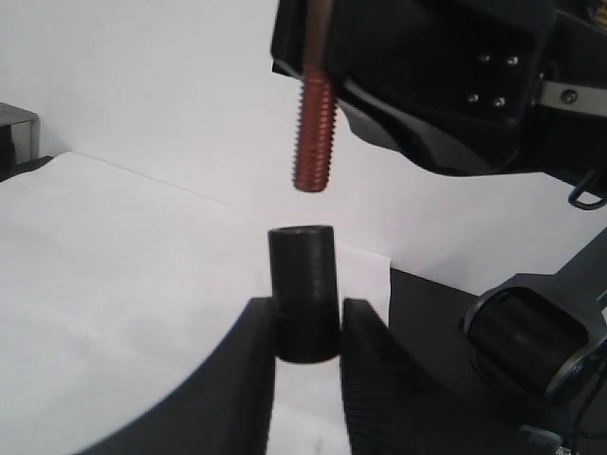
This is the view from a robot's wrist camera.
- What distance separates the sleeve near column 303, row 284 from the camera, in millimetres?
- Close to 115 millimetres.
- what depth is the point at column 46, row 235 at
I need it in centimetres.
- The depth is 56.4 centimetres.
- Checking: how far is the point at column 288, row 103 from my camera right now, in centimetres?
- Its depth is about 62.5 centimetres.
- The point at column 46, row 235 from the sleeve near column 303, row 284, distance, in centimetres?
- My estimate is 54.4 centimetres.
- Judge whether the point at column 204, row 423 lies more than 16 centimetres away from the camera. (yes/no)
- No.
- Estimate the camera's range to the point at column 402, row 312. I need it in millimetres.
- Around 619 millimetres.
